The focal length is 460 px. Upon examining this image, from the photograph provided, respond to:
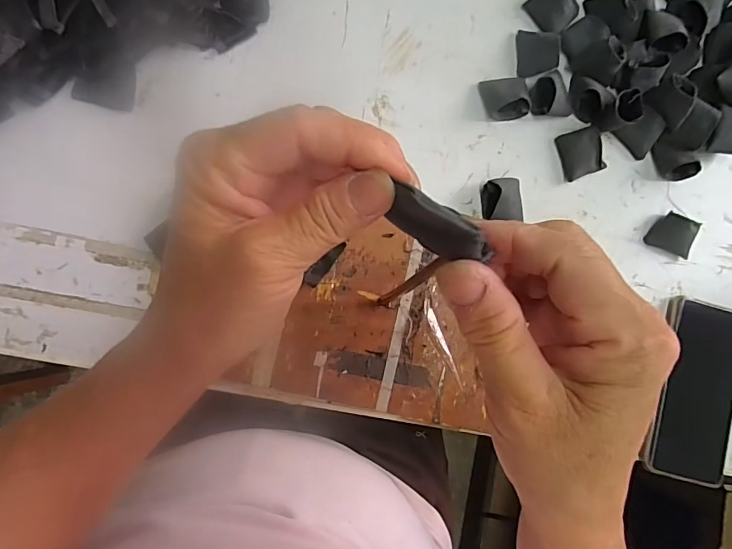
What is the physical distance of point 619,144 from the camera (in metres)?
0.438

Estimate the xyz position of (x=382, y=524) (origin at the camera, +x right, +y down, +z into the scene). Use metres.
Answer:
(0.013, 0.193, 0.346)

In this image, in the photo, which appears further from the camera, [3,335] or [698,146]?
[698,146]

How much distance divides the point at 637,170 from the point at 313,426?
39.9 centimetres

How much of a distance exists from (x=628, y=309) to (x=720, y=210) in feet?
1.354

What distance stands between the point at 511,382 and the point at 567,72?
0.393 meters

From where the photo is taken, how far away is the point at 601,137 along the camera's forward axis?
42.3cm

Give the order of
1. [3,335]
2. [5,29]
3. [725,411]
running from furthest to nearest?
[725,411]
[3,335]
[5,29]

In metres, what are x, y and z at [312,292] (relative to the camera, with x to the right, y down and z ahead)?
(-0.044, 0.015, 0.379)

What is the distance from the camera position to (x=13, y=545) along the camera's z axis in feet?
0.710

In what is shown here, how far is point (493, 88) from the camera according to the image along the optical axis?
0.421 meters

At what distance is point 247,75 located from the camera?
1.340 feet

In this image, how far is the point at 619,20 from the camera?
1.406 feet

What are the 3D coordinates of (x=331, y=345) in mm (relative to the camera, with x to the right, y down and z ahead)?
(-28, 59, 377)

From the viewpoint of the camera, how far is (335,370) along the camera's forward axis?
14.76 inches

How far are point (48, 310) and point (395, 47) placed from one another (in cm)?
36.5

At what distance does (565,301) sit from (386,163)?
7.3cm

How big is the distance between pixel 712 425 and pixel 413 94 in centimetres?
41.3

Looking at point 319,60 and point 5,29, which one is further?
point 319,60

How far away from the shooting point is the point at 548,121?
0.431 meters

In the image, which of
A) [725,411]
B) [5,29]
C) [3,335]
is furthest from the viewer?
[725,411]

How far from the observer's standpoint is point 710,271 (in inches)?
17.27
